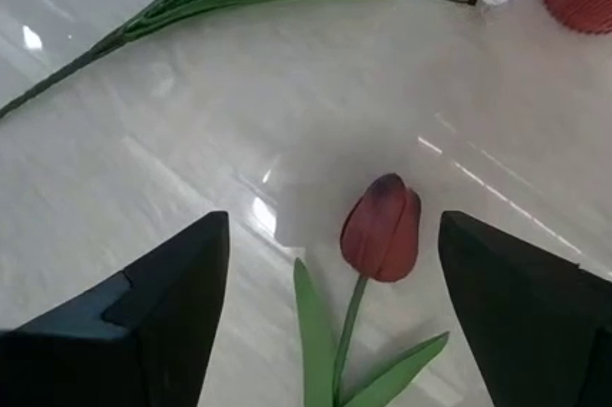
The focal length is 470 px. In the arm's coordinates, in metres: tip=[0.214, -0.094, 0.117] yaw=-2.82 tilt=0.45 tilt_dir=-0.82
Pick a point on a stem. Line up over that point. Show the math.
Stem: pixel (363, 279)
Going straight down, the gripper lands at: (370, 210)
Offset right in the picture ≈ -0.004 m
Offset up in the picture ≈ -0.034 m
Picture right, in the arm's axes = (cos(yaw), sin(yaw)) = (cos(-2.82), sin(-2.82)) = (-0.949, -0.316)
Picture up, in the arm's axes = (-sin(yaw), cos(yaw)) = (0.316, -0.949)
Move = offset right × picture right + offset up × picture up = -0.004 × (-0.949, -0.316) + (-0.034) × (0.316, -0.949) = (-0.007, 0.034) m
Goal = tip + move = (0.214, -0.094) + (-0.007, 0.034) = (0.207, -0.060) m
Length of the move = √((-0.007)² + 0.034²) = 0.035 m
Lined up before moving (within 0.02 m)? 0.035 ≥ 0.02, so no
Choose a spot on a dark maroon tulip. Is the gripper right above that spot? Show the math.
Dark maroon tulip: pixel (379, 239)
Going straight down, the gripper lands at: (370, 210)
Offset right in the picture ≈ 0.004 m
Offset up in the picture ≈ -0.012 m
Picture right, in the arm's axes = (cos(yaw), sin(yaw)) = (cos(-2.82), sin(-2.82)) = (-0.949, -0.316)
Picture up, in the arm's axes = (-sin(yaw), cos(yaw)) = (0.316, -0.949)
Move = offset right × picture right + offset up × picture up = 0.004 × (-0.949, -0.316) + (-0.012) × (0.316, -0.949) = (-0.008, 0.010) m
Goal = tip + move = (0.214, -0.094) + (-0.008, 0.010) = (0.206, -0.084) m
Length of the move = √((-0.008)² + 0.010²) = 0.013 m
Lined up (within 0.02 m)? 0.013 < 0.02, so yes
